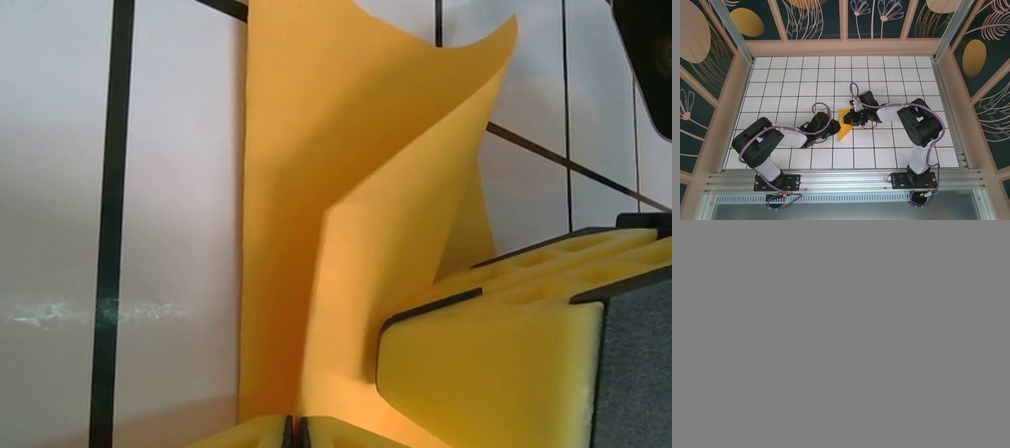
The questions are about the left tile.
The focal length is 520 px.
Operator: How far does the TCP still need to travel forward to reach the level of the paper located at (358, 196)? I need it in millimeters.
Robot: 28 mm along the approach axis.
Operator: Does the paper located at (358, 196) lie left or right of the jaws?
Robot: Right, no doubt.
